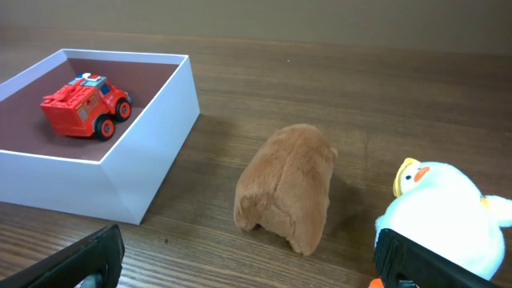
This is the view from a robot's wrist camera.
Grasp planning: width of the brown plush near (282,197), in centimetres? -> 7.0 cm, roughly.
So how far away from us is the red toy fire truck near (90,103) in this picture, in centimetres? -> Looks like 31.8 cm.
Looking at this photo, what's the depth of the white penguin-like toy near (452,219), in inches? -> 6.7 in from the camera.
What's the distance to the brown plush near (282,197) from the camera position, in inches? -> The brown plush near (282,197) sits about 7.7 in away.
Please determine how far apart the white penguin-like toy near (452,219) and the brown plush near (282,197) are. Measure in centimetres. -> ~11.4 cm
